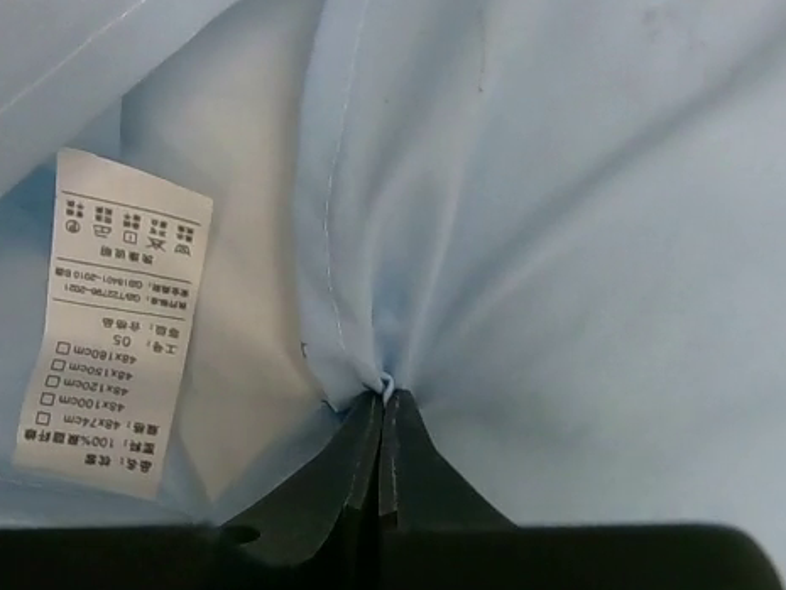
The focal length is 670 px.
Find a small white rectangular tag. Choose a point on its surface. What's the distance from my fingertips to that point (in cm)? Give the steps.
Where the fingertips would meet: pixel (388, 405), depth ~ 14.9 cm
Small white rectangular tag: pixel (129, 230), depth ~ 12.6 cm
Ahead = object depth - fingertip depth = 12.6 - 14.9 = -2.3 cm
Right of the fingertips ~ -4.8 cm
Down from the fingertips ~ -3.6 cm
Total distance = sqrt(ahead**2 + right**2 + down**2) = sqrt((-2.3)**2 + (-4.8)**2 + (-3.6)**2) = 6.4 cm
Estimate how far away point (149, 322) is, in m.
0.128
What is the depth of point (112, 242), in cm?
12.5
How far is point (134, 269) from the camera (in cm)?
12.7
